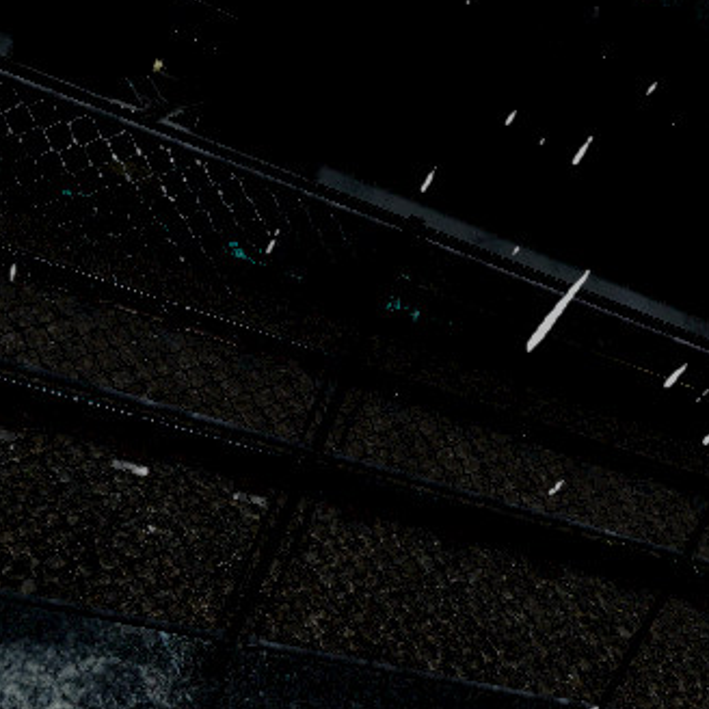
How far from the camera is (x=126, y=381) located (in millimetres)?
5129

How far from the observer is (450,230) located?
823 centimetres

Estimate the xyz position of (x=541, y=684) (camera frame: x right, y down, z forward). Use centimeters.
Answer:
(107, 180, 415)

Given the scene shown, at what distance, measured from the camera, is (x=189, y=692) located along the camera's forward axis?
3341 mm

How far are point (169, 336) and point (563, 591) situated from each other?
3.65 m

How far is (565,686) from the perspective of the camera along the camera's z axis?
421 centimetres

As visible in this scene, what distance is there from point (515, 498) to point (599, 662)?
1.63 m

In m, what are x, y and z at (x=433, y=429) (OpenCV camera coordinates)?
(0.76, 0.65, 6.59)

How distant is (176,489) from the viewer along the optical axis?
420 centimetres

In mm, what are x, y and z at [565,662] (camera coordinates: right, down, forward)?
(1269, 1780, 4366)

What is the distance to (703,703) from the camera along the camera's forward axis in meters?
4.57

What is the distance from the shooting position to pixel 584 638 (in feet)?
15.1

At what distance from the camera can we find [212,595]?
147 inches

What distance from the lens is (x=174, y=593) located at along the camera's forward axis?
11.0 feet
